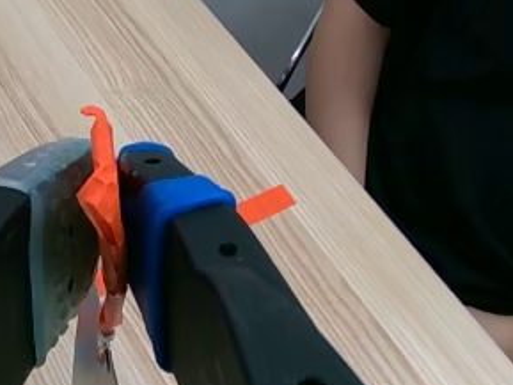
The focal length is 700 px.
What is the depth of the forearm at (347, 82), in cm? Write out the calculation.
True size ≈ 7.4 cm
Edges: (307, 76), (376, 87)
Size in pixels = √((376 − 307)² + (87 − 76)²) = 70 px
Distance from the camera = focal length × true size ÷ size in pixels = 700 × 7.4 ÷ 70 = 74.0 cm
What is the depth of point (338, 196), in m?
0.557
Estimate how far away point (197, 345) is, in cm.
8.9
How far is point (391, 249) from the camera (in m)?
0.537
